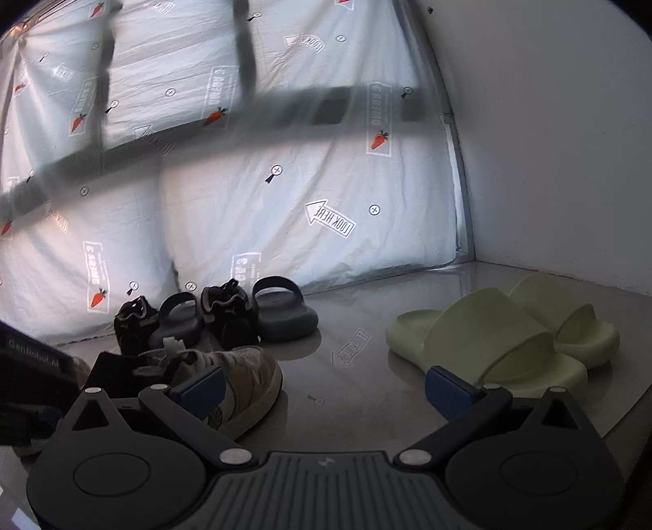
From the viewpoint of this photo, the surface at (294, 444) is 215 mm away.
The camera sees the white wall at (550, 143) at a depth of 463 mm.
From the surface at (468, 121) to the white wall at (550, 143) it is 321 mm.
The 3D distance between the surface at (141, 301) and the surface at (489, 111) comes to 959 mm.
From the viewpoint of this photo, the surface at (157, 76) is 611 mm away.
